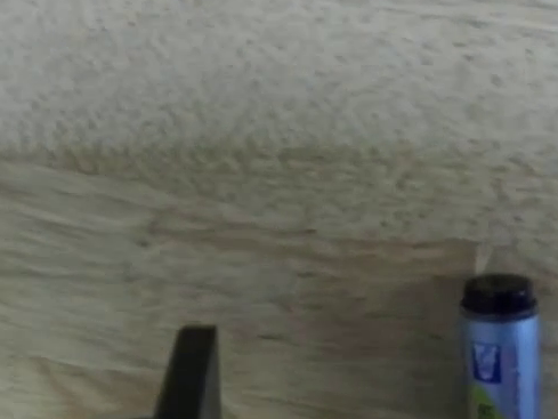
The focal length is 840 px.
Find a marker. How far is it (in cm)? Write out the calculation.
Pixel: (498, 321)
Opposite edges: (470, 408), (538, 406)
Apparent size = sqrt((538 - 470)^2 + (408 - 406)^2) = 68 px
Actual size ≈ 1.6 cm
Depth = focal length * actual size / apparent size = 840 * 1.6 / 68 = 19.8 cm
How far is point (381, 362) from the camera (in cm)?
21.8
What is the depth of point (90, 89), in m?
0.20
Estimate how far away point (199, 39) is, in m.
0.20
